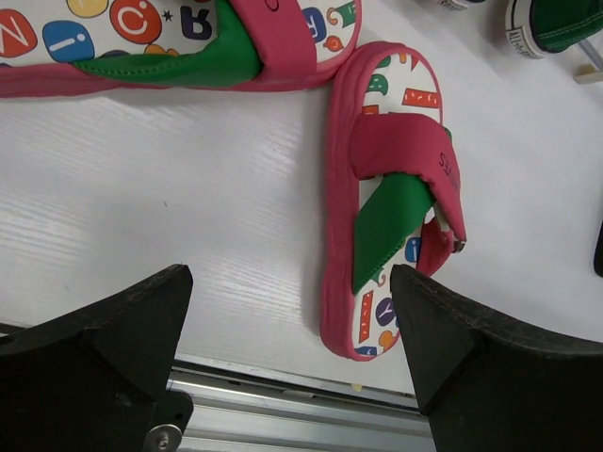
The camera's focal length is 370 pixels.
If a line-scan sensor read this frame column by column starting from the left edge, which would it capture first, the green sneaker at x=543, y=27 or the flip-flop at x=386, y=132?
the flip-flop

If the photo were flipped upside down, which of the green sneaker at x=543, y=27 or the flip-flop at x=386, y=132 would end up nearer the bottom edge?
the green sneaker

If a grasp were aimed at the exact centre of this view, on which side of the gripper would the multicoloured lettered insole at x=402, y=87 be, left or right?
right

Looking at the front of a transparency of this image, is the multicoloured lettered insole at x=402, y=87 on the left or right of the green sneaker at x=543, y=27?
left

